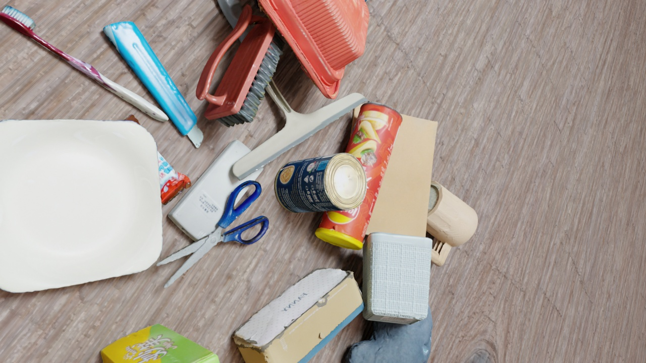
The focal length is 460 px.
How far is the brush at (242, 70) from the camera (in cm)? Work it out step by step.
Edge pixels: (260, 16), (210, 120)
True size across the line of sight ≈ 13.7 cm
Size in pixels = sqrt((260 - 210)^2 + (120 - 16)^2) = 115 px
Depth = focal length * true size / size in pixels = 460 * 13.7 / 115 = 54.8 cm
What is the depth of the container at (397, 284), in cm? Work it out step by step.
Edge pixels: (397, 234), (397, 323)
True size across the line of sight ≈ 12.7 cm
Size in pixels = 323 - 234 = 89 px
Depth = focal length * true size / size in pixels = 460 * 12.7 / 89 = 65.6 cm
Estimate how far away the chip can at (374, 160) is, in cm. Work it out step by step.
Edge pixels: (383, 104), (336, 246)
True size across the line of sight ≈ 22.3 cm
Size in pixels = sqrt((383 - 336)^2 + (246 - 104)^2) = 150 px
Depth = focal length * true size / size in pixels = 460 * 22.3 / 150 = 68.4 cm
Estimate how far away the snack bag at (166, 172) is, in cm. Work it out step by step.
Edge pixels: (132, 114), (170, 201)
True size across the line of sight ≈ 10.7 cm
Size in pixels = sqrt((170 - 132)^2 + (201 - 114)^2) = 95 px
Depth = focal length * true size / size in pixels = 460 * 10.7 / 95 = 51.8 cm
